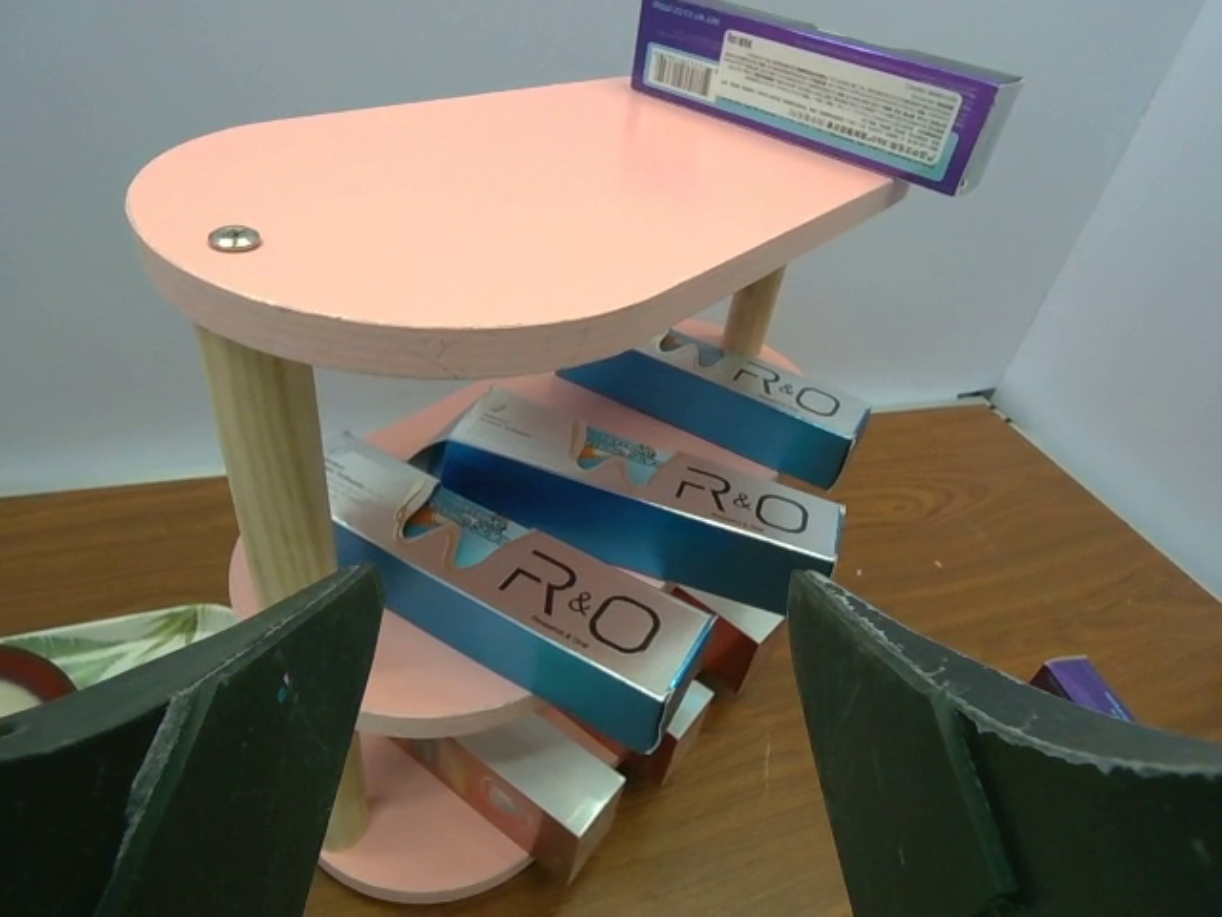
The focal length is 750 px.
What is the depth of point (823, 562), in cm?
32.2
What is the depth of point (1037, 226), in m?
0.839
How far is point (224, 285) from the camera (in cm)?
18.0
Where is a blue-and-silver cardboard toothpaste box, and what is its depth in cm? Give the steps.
Position in the image: (760, 411)
Edges: (697, 434), (731, 353)
Size in pixels = sqrt((731 - 697)^2 + (434 - 353)^2) = 88 px
Real size ≈ 5.2 cm
Depth = focal length * real size / size in pixels = 750 * 5.2 / 88 = 44.3 cm
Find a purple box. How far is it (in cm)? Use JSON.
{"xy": [1066, 677], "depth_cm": 51.3}
